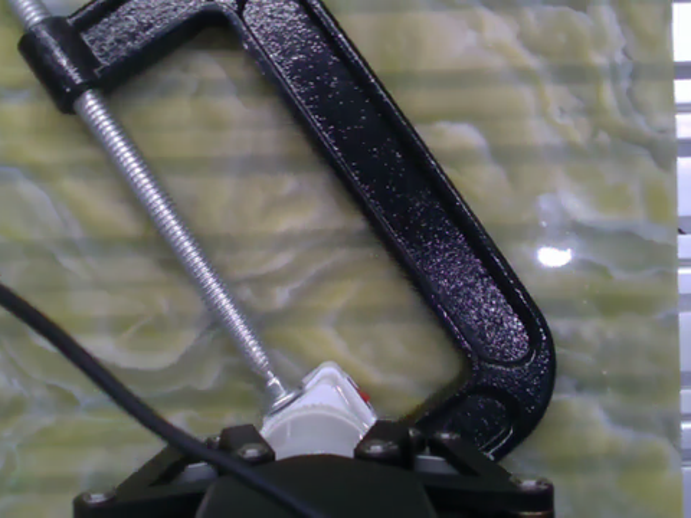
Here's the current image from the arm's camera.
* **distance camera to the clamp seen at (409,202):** 31.9 cm.
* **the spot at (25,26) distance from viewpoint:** 30.6 cm.
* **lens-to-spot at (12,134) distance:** 32.5 cm.
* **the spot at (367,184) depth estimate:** 31.8 cm.
